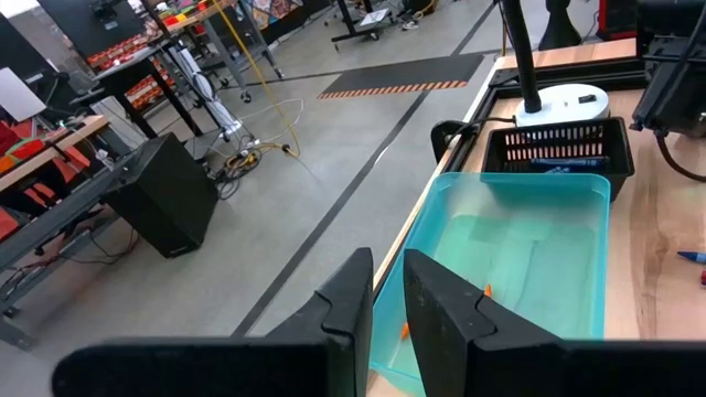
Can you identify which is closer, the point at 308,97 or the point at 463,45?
the point at 463,45

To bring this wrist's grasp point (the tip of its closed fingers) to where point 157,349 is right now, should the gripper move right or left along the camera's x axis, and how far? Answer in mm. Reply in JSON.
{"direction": "left", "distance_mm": 30}

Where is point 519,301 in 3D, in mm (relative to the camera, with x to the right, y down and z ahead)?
(166, 102, 363)

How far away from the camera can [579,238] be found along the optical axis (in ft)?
1.273

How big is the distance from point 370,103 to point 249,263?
1.621m

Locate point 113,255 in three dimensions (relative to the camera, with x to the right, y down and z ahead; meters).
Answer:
(-1.768, 0.389, 2.574)

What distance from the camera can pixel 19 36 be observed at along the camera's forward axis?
2.419 metres

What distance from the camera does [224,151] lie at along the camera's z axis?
318.2 centimetres

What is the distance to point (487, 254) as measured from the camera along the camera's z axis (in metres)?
0.419

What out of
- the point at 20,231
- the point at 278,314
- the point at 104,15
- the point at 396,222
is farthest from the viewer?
the point at 104,15

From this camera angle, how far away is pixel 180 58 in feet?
9.665

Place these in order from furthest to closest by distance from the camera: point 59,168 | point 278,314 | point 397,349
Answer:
1. point 59,168
2. point 278,314
3. point 397,349

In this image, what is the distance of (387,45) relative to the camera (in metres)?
3.765

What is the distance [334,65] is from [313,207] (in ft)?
7.653

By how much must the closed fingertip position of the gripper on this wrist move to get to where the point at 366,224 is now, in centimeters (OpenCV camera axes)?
(4.4, 9.7, 172.8)

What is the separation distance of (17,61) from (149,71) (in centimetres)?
78.0

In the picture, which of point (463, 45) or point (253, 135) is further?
point (253, 135)

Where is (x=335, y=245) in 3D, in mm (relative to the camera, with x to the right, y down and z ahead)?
(-103, 220, 1810)

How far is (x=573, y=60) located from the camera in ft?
2.169

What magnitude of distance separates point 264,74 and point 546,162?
459.5 cm

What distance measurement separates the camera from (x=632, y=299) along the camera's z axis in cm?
32.6

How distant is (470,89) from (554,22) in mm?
693

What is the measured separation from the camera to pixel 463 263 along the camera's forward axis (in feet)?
1.383

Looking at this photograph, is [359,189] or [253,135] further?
[253,135]

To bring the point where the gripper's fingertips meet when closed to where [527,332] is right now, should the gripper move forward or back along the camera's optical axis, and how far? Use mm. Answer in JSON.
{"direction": "back", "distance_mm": 50}

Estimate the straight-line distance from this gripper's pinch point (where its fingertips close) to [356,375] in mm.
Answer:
51

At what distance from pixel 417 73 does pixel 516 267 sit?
2.858m
